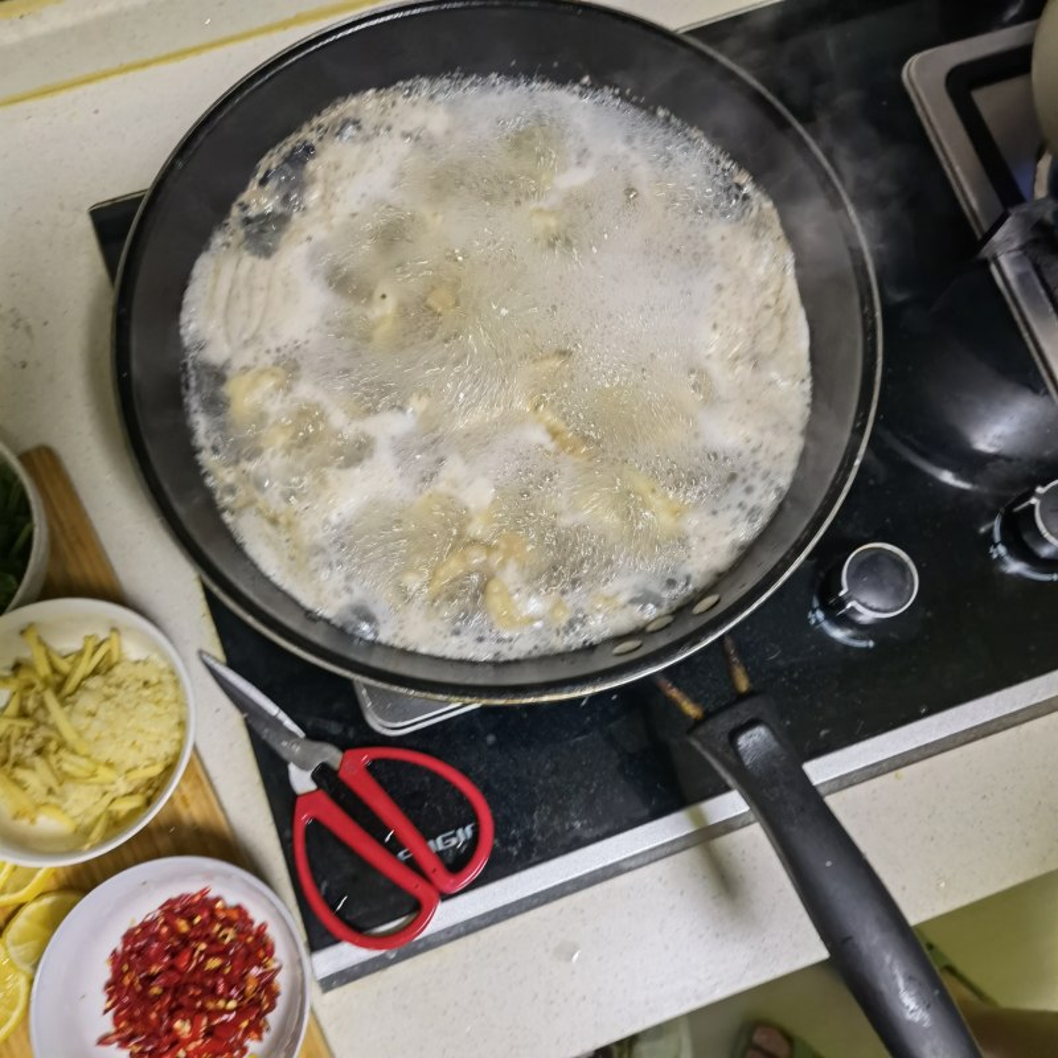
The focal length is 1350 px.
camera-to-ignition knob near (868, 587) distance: 25 inches
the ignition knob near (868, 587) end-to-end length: 2 inches
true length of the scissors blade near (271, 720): 3 inches
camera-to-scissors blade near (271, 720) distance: 24 inches
